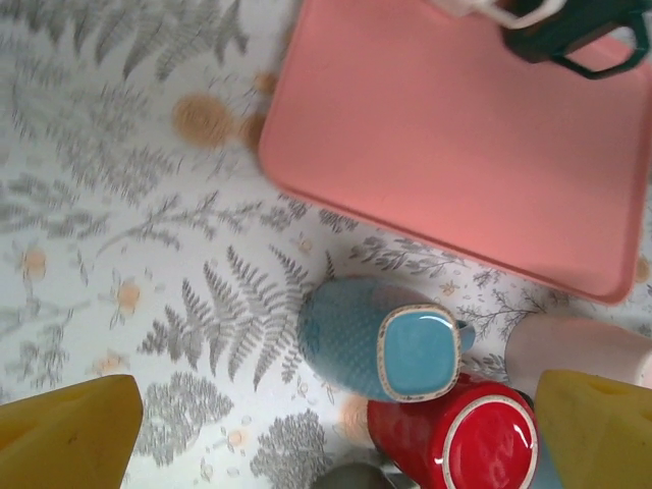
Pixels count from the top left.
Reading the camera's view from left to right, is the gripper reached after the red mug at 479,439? no
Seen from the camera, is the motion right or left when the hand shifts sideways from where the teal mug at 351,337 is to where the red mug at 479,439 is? right
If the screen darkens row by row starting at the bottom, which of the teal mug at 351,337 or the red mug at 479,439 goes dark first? the red mug
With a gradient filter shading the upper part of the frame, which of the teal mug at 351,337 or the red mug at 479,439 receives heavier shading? the teal mug
